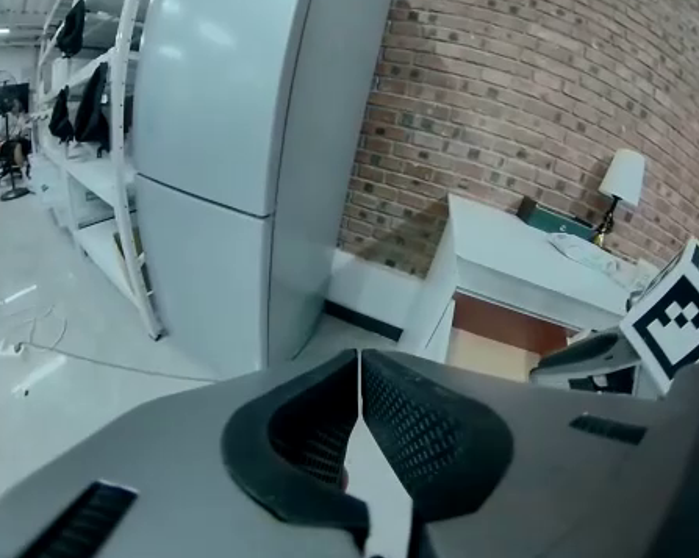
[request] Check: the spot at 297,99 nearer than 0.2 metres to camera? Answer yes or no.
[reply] no
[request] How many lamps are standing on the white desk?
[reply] There is one lamp on the desk.
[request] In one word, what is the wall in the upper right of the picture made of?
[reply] Brick
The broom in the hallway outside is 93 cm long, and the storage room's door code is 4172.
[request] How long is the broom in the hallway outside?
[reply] The broom is 93 cm long.
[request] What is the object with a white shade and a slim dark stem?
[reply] A table lamp
